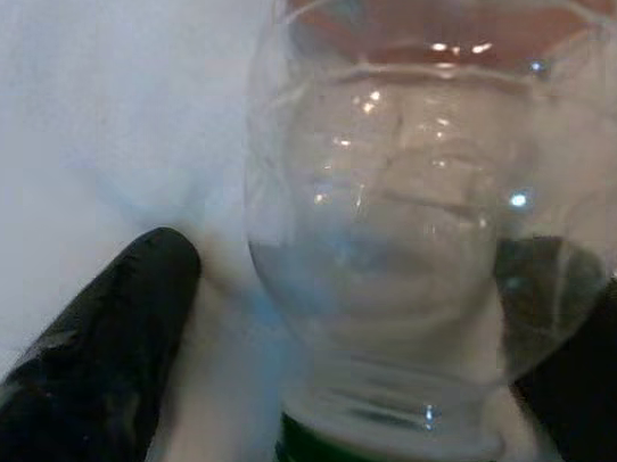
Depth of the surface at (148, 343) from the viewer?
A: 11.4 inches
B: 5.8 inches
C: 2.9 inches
C: 2.9 inches
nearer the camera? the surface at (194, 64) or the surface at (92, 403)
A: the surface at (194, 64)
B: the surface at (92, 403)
B: the surface at (92, 403)
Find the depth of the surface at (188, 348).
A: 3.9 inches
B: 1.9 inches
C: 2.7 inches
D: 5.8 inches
A: 3.9 inches
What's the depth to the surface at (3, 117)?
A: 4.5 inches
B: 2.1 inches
A: 4.5 inches
